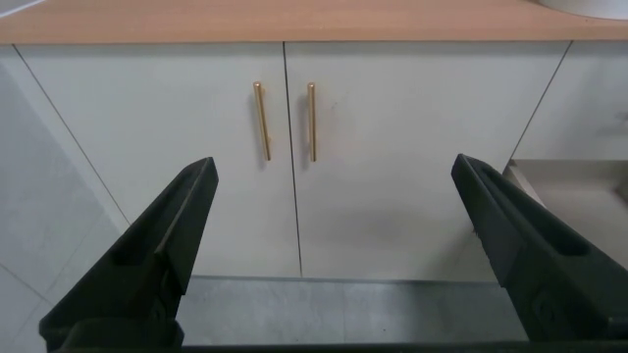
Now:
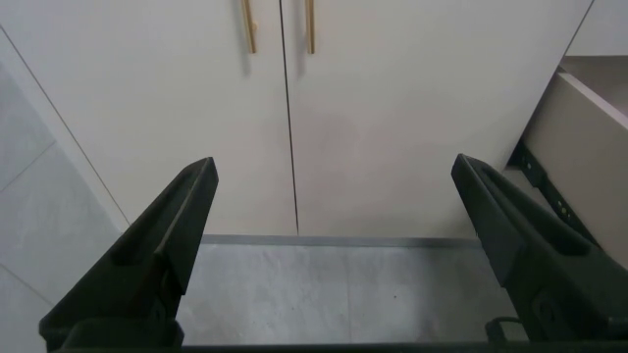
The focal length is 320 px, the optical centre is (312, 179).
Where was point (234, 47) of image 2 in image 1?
[252, 151]
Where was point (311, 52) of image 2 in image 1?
[313, 160]
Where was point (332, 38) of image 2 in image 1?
[329, 146]
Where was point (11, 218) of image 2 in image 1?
[72, 278]
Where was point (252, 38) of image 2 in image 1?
[267, 147]
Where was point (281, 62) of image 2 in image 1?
[289, 160]
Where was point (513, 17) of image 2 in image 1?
[471, 133]
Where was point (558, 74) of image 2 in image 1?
[509, 166]
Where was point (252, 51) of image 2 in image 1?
[267, 157]
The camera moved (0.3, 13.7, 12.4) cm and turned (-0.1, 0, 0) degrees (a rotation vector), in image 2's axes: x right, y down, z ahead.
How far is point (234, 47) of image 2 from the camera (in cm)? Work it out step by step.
In image 1: (252, 151)
Lens distortion: small
Corrected for the turn = (252, 151) rotated by (0.1, 0, 0) degrees = (252, 150)
Parallax in y = 150 - 47 = 103 px
Pixels from centre = 150 - 179 = -29 px
Depth = (focal length * move down - pixels from centre * move ahead) / parallax = (320 * 13.7 - (-29) * 12.4) / 103 = (4384 - (-359.6)) / 103 = 4743.6 / 103 = 46.1 cm
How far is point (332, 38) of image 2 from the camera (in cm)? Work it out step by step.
In image 1: (329, 146)
Lens distortion: small
Corrected for the turn = (329, 146) rotated by (0.1, 0, 0) degrees = (329, 145)
Parallax in y = 145 - 38 = 107 px
Pixels from centre = 145 - 179 = -34 px
Depth = (focal length * move down - pixels from centre * move ahead) / parallax = (320 * 13.7 - (-34) * 12.4) / 107 = (4384 - (-421.6)) / 107 = 4805.6 / 107 = 44.9 cm
